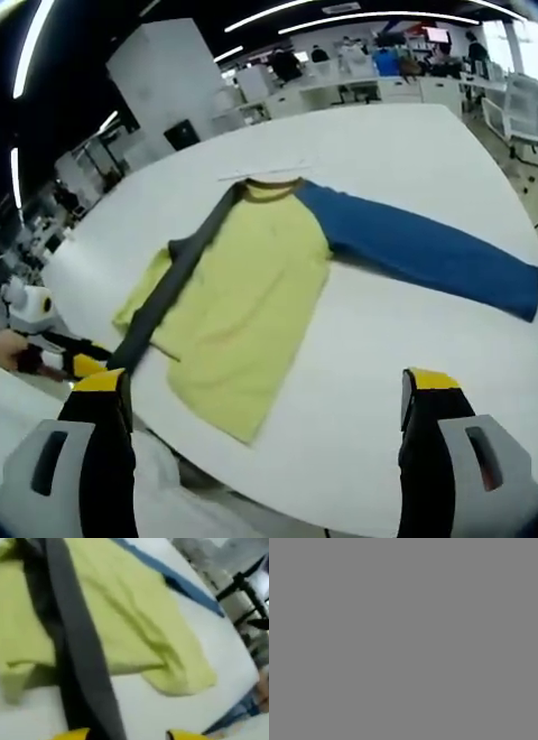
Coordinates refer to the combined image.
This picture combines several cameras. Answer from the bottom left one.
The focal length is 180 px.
> Please report the distance between the lens and pixel (252, 575).
a. 68.9 cm
b. 45.1 cm
a. 68.9 cm
> Estimate the distance between the camera and the gray sleeve at pixel (83, 646).
a. 54.9 cm
b. 15.0 cm
c. 28.7 cm
d. 105.2 cm
b. 15.0 cm
> What depth does the camera see pixel (217, 686) at?
a. 28.5 cm
b. 54.4 cm
c. 103.8 cm
d. 198.2 cm
a. 28.5 cm
> Need to know if pixel (127, 588) is further from the camera than pixel (189, 628).
a. Yes
b. No
b. No
> Find the distance between pixel (241, 564) and the camera.
a. 369.3 cm
b. 236.2 cm
c. 903.2 cm
d. 577.5 cm
a. 369.3 cm
> Compute the depth of pixel (210, 672) in camera coordinates.
a. 55.3 cm
b. 29.3 cm
b. 29.3 cm
